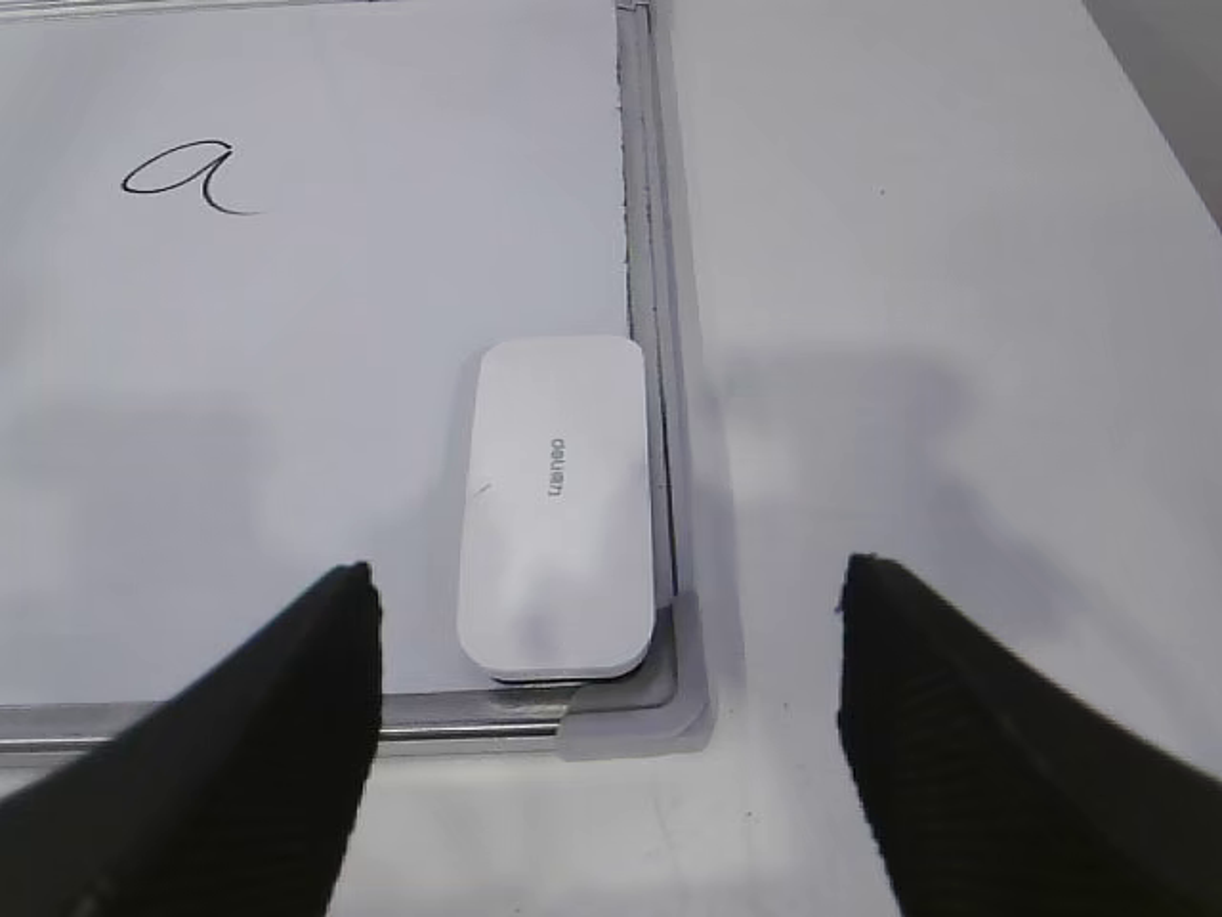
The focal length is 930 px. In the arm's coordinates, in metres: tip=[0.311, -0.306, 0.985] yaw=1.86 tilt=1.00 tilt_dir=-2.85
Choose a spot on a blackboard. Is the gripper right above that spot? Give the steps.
Blackboard: at (289, 365)
Spot straight below the gripper: (597, 852)
Offset right in the image ≈ -0.125 m
Offset up in the image ≈ 0.186 m
Image right, in the arm's axes = (cos(yaw), sin(yaw)) = (cos(1.86), sin(1.86)) = (-0.285, 0.958)
Image up, in the arm's axes = (-sin(yaw), cos(yaw)) = (-0.958, -0.285)
Move = offset right × image right + offset up × image up = -0.125 × (-0.285, 0.958) + 0.186 × (-0.958, -0.285) = (-0.143, -0.173) m
Target = tip + move = (0.311, -0.306) + (-0.143, -0.173) = (0.168, -0.479) m
Distance to move = √((-0.143)² + (-0.173)²) = 0.224 m
Lined up (within 0.02 m)? 0.224 ≥ 0.02, so no
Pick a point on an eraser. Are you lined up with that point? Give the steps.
Eraser: at (556, 505)
Spot straight below the gripper: (597, 852)
Offset right in the image ≈ -0.013 m
Offset up in the image ≈ 0.100 m
Image right, in the arm's axes = (cos(yaw), sin(yaw)) = (cos(1.86), sin(1.86)) = (-0.285, 0.958)
Image up, in the arm's axes = (-sin(yaw), cos(yaw)) = (-0.958, -0.285)
Move = offset right × image right + offset up × image up = -0.013 × (-0.285, 0.958) + 0.100 × (-0.958, -0.285) = (-0.092, -0.041) m
Target = tip + move = (0.311, -0.306) + (-0.092, -0.041) = (0.219, -0.347) m
Distance to move = √((-0.092)² + (-0.041)²) = 0.101 m
Lined up (within 0.02 m)? 0.101 ≥ 0.02, so no
